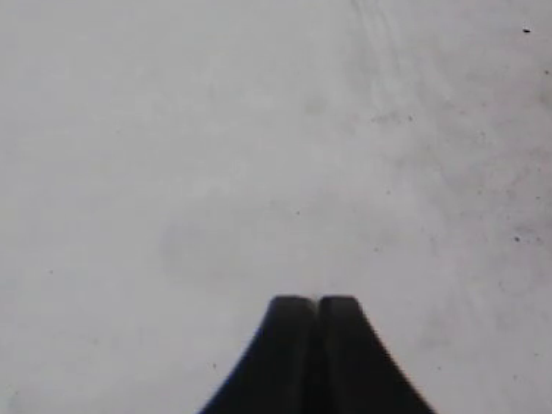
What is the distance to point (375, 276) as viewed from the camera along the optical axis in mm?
241

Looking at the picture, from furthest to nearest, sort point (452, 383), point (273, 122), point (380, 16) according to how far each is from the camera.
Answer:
point (380, 16) → point (273, 122) → point (452, 383)

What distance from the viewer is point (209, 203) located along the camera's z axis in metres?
0.260

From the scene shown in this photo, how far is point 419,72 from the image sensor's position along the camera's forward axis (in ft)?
0.991

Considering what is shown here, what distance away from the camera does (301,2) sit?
1.091 feet

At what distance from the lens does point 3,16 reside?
0.325m

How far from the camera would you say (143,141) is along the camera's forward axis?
0.913 feet

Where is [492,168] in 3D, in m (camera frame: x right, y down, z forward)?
(0.081, -0.015, 0.270)

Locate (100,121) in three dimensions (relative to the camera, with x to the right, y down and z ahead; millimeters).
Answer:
(-69, -34, 285)

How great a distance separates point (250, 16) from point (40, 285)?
0.506 feet

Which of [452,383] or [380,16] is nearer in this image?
[452,383]

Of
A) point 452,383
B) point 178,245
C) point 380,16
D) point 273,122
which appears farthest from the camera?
point 380,16

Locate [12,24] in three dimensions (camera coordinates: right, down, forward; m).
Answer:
(-0.117, -0.081, 0.322)

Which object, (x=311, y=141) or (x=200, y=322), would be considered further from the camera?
(x=311, y=141)

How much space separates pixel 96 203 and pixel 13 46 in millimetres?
99

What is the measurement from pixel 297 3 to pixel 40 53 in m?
0.116

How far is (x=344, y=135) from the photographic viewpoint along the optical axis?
280 millimetres

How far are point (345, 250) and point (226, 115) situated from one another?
0.077 m

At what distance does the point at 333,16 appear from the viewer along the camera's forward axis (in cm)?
32.6

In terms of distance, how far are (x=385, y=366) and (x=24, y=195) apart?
20.0 cm

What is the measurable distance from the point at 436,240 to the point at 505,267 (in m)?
0.024

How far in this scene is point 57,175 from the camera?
26.8 centimetres
